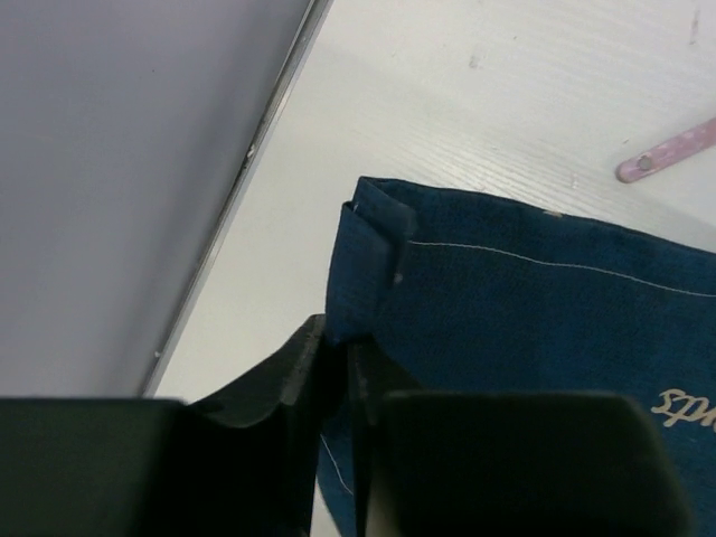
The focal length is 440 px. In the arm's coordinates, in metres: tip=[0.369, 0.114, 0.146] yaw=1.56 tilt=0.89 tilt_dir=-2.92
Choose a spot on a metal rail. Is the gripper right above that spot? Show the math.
Metal rail: at (257, 157)
Where the gripper would land: (401, 297)
Gap right in the image ~ -0.101 m
Gap up in the image ~ 0.094 m
Image right, in the arm's axes = (cos(yaw), sin(yaw)) = (cos(1.56), sin(1.56)) = (0.011, 1.000)
Image up, in the arm's axes = (-sin(yaw), cos(yaw)) = (-1.000, 0.011)
Move = gap right * image right + gap up * image up = -0.101 * (0.011, 1.000) + 0.094 * (-1.000, 0.011) = (-0.095, -0.100) m
New position = tip + move = (0.369, 0.114) + (-0.095, -0.100) = (0.274, 0.014) m
Distance to move = sqrt((-0.095)**2 + (-0.100)**2) = 0.138 m
Lined up (within 0.02 m)? 0.138 >= 0.02, so no
